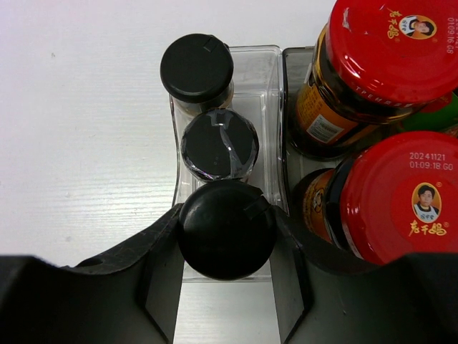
What's the range from the camera to the three-compartment tray seen at <266, 100>? Give it in centimetres.
That's 25.8 cm.
The three-compartment tray seen at <266, 100> sideways from the fingers: how far? Give it in centimetres.
Maybe 3.6 cm right.
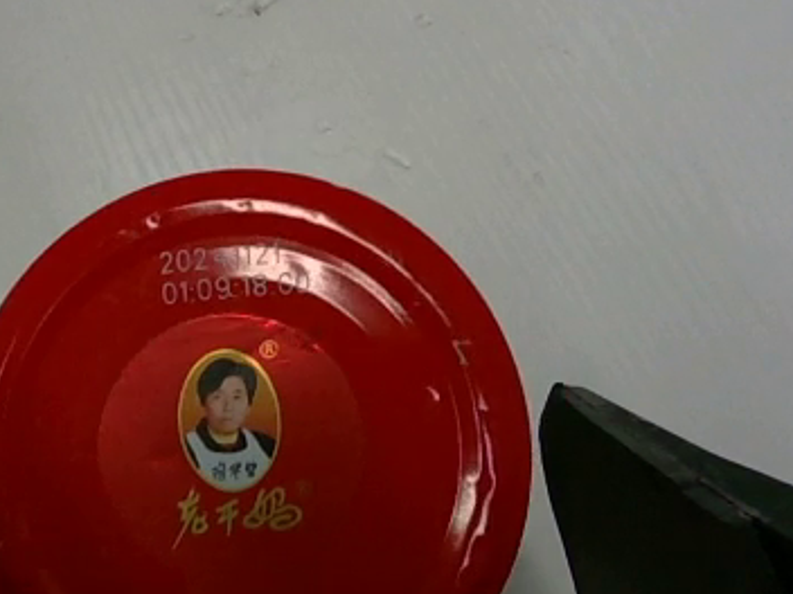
What's the range from the camera to the squat red-lidded jar seen at <244, 457>? Give it in centimetres.
That's 9.4 cm.
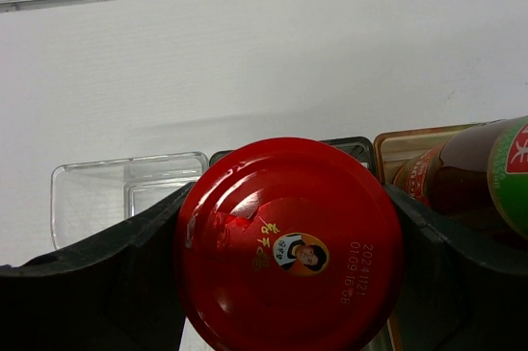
What's the range from the camera to the squat red-lidded jar seen at <288, 245>? Give it in centimetres.
That's 9.9 cm.
